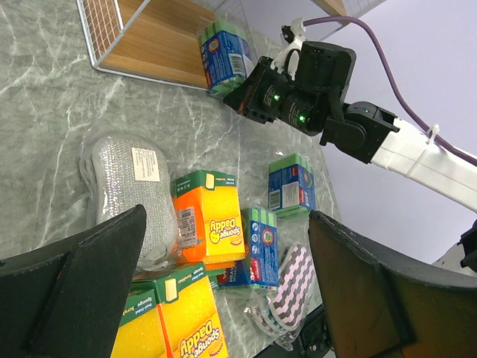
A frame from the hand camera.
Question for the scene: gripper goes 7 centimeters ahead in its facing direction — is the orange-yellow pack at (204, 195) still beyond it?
yes
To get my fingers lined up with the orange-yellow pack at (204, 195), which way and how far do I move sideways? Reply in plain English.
It's 3.9 centimeters left.
